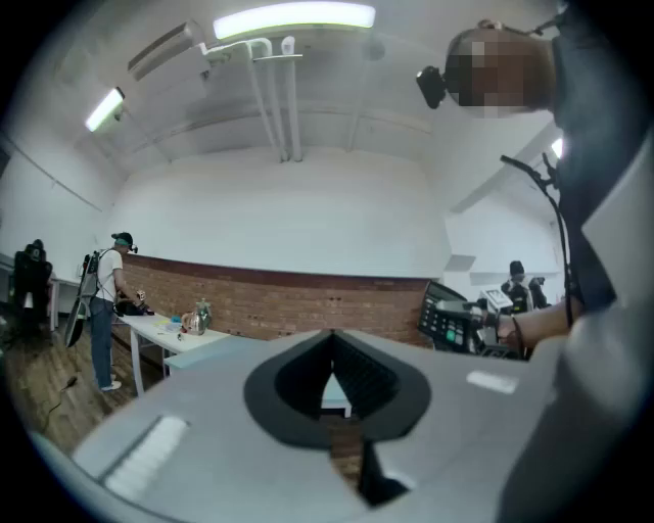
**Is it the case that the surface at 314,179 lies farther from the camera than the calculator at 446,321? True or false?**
true

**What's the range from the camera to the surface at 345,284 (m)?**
1.466 meters

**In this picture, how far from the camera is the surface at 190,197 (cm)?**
144.7 centimeters

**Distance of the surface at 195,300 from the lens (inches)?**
50.9 inches

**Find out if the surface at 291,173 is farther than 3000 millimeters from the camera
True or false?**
false

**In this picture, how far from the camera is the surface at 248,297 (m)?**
1.361 meters

